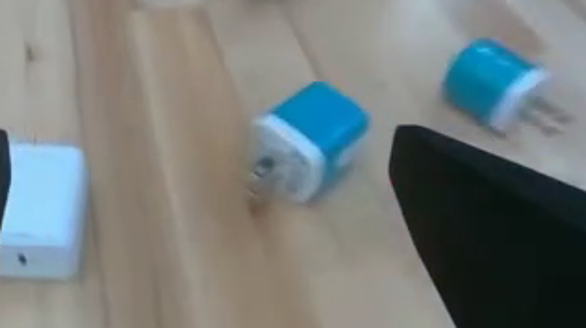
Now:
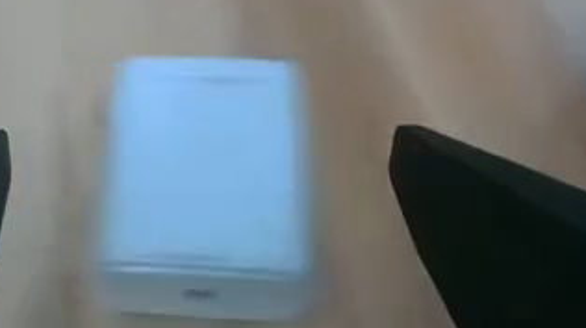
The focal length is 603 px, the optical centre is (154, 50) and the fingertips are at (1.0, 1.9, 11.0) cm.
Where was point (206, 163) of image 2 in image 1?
[32, 195]
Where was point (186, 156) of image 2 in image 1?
[23, 192]
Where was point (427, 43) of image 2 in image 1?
[177, 141]
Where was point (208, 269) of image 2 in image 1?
[26, 242]
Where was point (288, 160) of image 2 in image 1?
[71, 194]
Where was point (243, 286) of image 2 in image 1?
[42, 252]
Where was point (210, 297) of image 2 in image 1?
[29, 261]
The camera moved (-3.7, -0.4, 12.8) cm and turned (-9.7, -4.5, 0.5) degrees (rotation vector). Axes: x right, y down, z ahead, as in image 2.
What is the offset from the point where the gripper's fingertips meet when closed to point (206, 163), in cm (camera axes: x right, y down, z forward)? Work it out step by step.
In image 1: (32, 195)
Lens distortion: small
Without the rotation = (32, 195) rotated by (9.7, 4.5, -0.5) degrees = (84, 90)
Shift in x = 84 - 206 = -122 px
Pixels from centre = 84 - 154 = -70 px
Depth = (focal length · move right - pixels from centre · move ahead) / shift = (603 · (-3.7) - (-70) · 12.8) / (-122) = (-2231.1 - (-896)) / (-122) = -1335.1 / (-122) = 10.9 cm
Right of the camera = (x - centre x) · depth / focal length = (206 - 154) · 10.9 / 603 = 0.9 cm
Down from the camera = (y - centre y) · depth / focal length = (163 - 50) · 10.9 / 603 = 2.0 cm
Offset = (right, down, depth) - fingertips = (0.9, 2.0, 10.9) - (1.0, 1.9, 11.0) = (-0.1, 0.1, -0.1) cm
Is that point where the fingertips would close? yes
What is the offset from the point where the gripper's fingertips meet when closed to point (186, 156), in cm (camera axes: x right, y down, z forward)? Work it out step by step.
In image 1: (23, 192)
Lens distortion: small
Without the rotation = (23, 192) rotated by (9.7, 4.5, -0.5) degrees = (75, 87)
Shift in x = 75 - 186 = -111 px
Pixels from centre = 75 - 154 = -79 px
Depth = (focal length · move right - pixels from centre · move ahead) / shift = (603 · (-3.7) - (-79) · 12.8) / (-111) = (-2231.1 - (-1011.2)) / (-111) = -1219.9 / (-111) = 11.0 cm
Right of the camera = (x - centre x) · depth / focal length = (186 - 154) · 11.0 / 603 = 0.6 cm
Down from the camera = (y - centre y) · depth / focal length = (156 - 50) · 11.0 / 603 = 1.9 cm
Offset = (right, down, depth) - fingertips = (0.6, 1.9, 11.0) - (1.0, 1.9, 11.0) = (-0.4, 0.0, 0.0) cm
Is that point where the fingertips would close? yes
